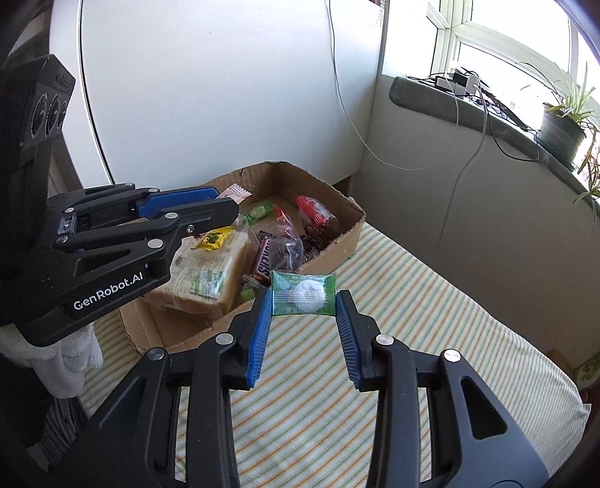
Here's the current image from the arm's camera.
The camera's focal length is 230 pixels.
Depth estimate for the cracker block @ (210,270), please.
Measured from the camera, the cracker block @ (210,270) is 8.0 in away.
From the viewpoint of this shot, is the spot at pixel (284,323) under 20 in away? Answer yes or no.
Yes.
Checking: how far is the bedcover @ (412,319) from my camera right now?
Looking through the camera, the bedcover @ (412,319) is about 8.6 in away.
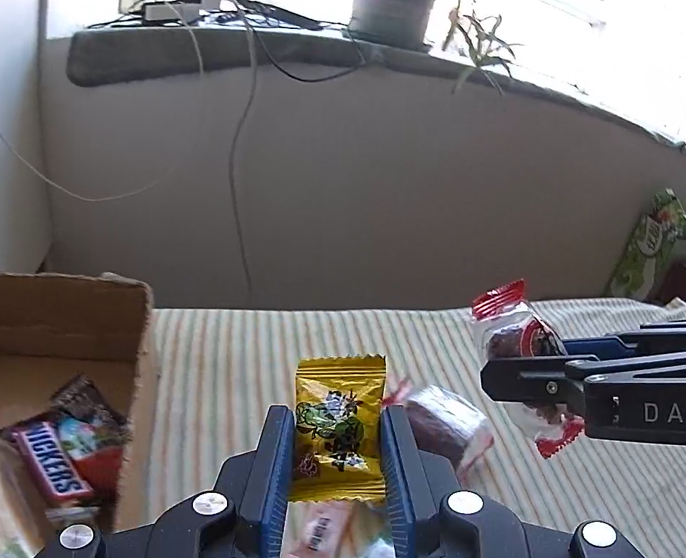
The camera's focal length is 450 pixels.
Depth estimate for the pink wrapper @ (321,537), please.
Measured from the camera, the pink wrapper @ (321,537) is 7.4 in away.
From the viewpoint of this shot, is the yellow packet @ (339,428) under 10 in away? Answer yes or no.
Yes.
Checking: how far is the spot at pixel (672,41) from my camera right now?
Looking through the camera, the spot at pixel (672,41) is about 54.5 in away.
